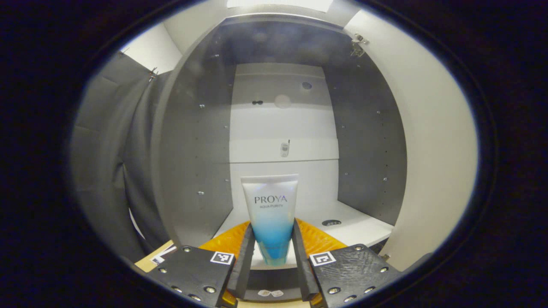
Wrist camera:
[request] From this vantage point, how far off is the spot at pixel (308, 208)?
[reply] 41.1 centimeters or so.
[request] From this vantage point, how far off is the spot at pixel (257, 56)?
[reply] 41.6 centimeters or so.
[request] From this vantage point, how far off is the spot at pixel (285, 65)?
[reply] 48.5 centimeters or so.
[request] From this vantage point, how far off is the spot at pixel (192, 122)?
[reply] 18.8 centimeters or so.
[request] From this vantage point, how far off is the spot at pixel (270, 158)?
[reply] 43.5 centimeters or so.
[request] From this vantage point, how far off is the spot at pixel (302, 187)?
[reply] 42.9 centimeters or so.
